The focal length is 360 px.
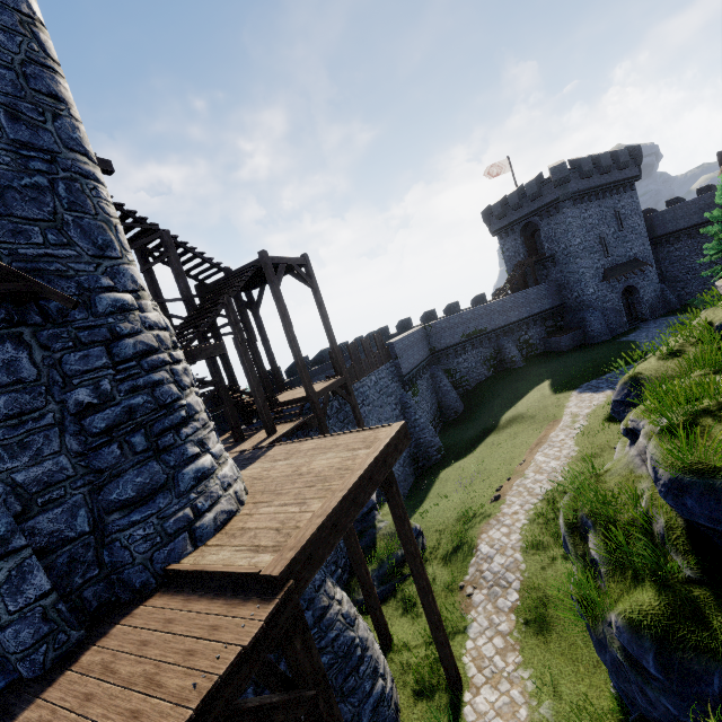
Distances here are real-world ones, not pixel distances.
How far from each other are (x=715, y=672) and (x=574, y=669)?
434cm

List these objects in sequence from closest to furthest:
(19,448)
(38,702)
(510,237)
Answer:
(38,702) < (19,448) < (510,237)

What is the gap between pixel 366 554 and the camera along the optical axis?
13.4 meters

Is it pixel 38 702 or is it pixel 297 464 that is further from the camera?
pixel 297 464

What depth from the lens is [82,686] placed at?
3.91 metres

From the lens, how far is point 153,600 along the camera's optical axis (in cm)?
509

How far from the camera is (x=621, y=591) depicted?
5848 mm

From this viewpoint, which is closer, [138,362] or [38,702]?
[38,702]

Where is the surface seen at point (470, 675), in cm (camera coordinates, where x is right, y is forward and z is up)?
(260, 852, -742)

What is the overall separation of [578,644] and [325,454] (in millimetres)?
7085

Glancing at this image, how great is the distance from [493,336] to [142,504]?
113 feet

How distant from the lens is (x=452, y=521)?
15344mm

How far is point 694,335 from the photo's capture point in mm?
11117

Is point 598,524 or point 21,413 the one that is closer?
point 21,413

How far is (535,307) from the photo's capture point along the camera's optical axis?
36656mm

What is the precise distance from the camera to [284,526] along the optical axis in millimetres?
5691

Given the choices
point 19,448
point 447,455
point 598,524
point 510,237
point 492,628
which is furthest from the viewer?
point 510,237

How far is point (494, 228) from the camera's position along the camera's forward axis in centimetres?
4259

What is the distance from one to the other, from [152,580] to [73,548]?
46.4 inches

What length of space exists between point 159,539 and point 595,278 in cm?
4069

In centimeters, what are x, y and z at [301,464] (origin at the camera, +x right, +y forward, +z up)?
(-137, 838, -239)

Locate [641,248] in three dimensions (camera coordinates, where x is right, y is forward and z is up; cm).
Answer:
(2885, 3716, 1155)

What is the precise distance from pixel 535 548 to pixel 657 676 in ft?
22.7
